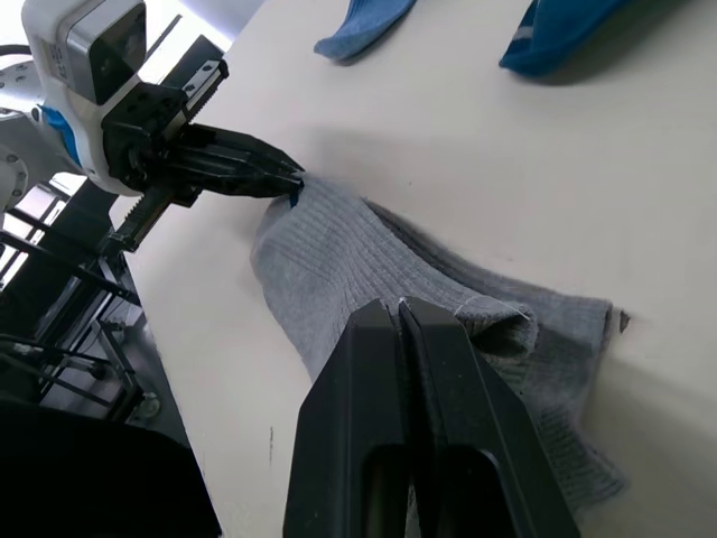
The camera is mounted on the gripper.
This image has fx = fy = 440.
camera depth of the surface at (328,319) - 7.5 inches
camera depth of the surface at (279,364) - 8.8 inches
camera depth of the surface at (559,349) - 5.2 inches
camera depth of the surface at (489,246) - 6.8 inches
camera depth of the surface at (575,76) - 7.5 inches
